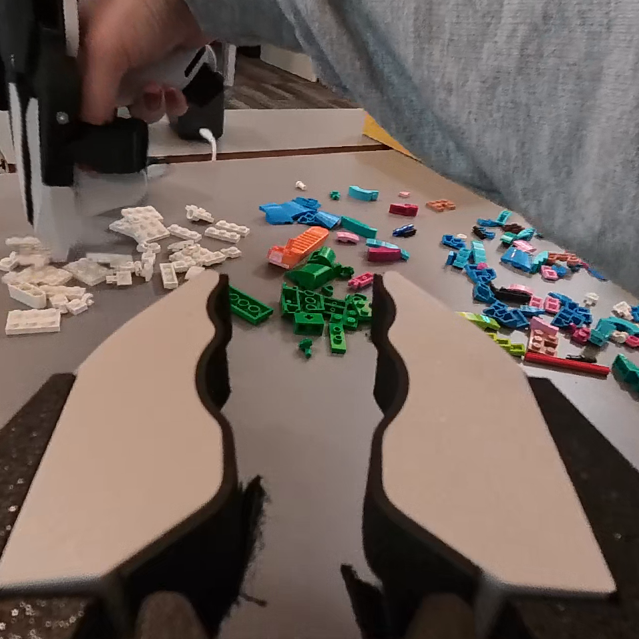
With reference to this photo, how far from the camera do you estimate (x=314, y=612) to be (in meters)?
0.17

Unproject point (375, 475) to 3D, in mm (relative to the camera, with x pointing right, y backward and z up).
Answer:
(8, -76, -22)

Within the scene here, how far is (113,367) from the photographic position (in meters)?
0.09

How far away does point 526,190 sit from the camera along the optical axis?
0.19 metres

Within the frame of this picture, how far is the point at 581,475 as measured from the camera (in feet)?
0.25

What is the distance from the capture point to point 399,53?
7.89 inches

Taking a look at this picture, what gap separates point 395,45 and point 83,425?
0.18m

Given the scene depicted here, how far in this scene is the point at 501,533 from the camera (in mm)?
69

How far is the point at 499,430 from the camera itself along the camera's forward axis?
8.4cm

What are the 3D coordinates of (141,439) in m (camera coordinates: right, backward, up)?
(-0.027, -0.079, -0.018)

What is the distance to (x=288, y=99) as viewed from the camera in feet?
13.20

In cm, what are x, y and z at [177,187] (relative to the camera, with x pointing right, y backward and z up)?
(-11.8, -44.3, 10.9)

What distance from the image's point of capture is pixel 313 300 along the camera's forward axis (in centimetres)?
31.5
